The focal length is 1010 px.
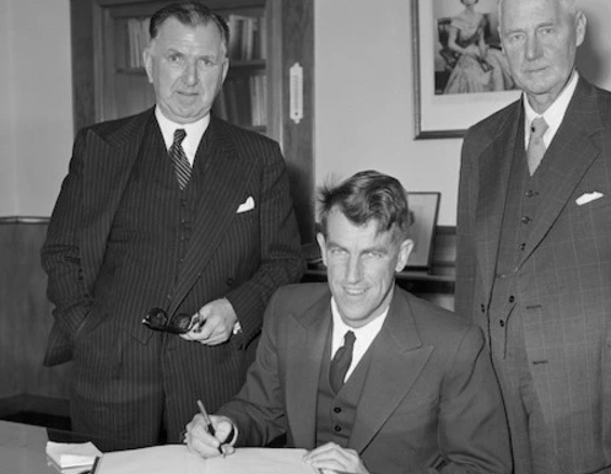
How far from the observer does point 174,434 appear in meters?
2.66

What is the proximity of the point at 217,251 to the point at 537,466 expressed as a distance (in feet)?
3.26

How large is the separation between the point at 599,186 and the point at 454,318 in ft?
1.62

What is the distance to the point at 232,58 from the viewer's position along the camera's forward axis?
5108 millimetres

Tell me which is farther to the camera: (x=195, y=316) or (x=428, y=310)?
(x=195, y=316)

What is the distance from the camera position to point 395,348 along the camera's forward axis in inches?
83.1

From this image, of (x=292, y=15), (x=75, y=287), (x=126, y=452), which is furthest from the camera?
(x=292, y=15)

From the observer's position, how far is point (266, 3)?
5019 millimetres

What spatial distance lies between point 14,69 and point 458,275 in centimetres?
393

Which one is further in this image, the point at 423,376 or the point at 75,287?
the point at 75,287

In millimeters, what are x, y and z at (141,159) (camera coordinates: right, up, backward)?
(-441, 209, -2750)

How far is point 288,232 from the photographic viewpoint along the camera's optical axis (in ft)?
9.42

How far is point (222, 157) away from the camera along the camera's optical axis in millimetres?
2751

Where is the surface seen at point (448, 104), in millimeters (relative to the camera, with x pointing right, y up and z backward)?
(635, 585, -4508)

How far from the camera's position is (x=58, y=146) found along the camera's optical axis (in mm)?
5732

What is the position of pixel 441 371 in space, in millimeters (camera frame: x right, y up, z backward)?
(280, -277, -2073)

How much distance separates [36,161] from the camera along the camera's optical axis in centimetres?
580

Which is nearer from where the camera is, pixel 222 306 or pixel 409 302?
pixel 409 302

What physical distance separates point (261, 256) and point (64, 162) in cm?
316

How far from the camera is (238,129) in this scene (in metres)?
2.86

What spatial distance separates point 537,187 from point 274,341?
734 mm

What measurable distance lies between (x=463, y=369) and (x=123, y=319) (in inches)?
39.3

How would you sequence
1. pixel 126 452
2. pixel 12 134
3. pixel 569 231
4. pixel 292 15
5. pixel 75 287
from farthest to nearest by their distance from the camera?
pixel 12 134 > pixel 292 15 > pixel 75 287 > pixel 569 231 > pixel 126 452
